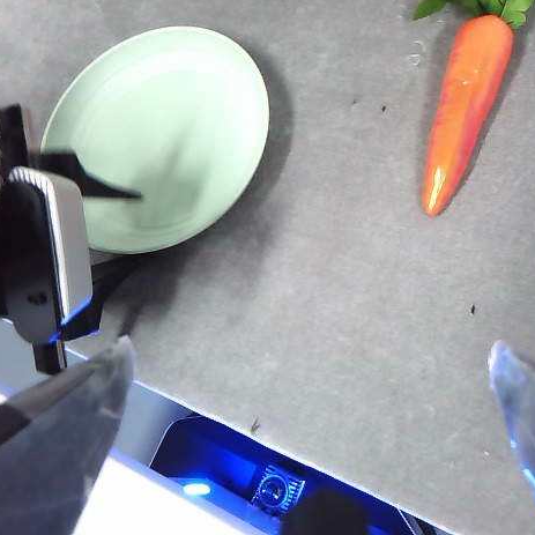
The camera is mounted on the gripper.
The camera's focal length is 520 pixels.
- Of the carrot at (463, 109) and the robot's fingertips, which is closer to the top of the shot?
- the carrot at (463, 109)
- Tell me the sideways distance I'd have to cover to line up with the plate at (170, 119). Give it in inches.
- left 4.8 in
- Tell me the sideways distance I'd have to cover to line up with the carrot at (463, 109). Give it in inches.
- right 3.8 in
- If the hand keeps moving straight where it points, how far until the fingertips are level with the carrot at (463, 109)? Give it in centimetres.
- around 23.8 cm
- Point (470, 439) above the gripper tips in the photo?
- no
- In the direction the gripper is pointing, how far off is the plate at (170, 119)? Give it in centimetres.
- around 33.3 cm
